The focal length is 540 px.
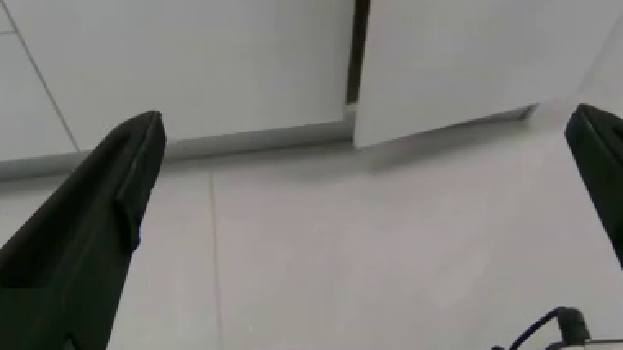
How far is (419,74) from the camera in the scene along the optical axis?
72.6 centimetres

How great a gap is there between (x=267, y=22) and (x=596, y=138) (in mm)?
553

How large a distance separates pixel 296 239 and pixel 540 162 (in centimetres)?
43.2

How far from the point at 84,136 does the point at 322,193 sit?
350 millimetres

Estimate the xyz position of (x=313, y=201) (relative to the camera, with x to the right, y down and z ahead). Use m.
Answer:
(0.003, 0.042, 0.825)

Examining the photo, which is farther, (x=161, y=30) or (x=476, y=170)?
(x=476, y=170)

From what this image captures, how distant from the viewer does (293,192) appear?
835 mm

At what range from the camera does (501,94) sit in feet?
2.586

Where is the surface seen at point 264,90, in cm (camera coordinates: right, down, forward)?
(-6.3, -11.2, 71.4)

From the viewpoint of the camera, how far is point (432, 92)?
76.2cm

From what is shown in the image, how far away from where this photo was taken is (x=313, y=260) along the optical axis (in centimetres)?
76.6

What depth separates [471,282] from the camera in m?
0.751

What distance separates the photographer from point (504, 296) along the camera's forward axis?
2.421ft

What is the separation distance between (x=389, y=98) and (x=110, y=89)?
37.2 centimetres

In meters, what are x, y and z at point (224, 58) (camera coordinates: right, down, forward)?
(-0.107, -0.143, 0.659)

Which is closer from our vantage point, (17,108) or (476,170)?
(17,108)

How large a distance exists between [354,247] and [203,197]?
0.798 feet

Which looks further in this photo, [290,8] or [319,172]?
[319,172]

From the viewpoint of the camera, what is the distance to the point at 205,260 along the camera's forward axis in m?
0.763

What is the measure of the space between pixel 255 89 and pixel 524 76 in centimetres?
38.8

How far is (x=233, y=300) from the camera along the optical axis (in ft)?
2.391
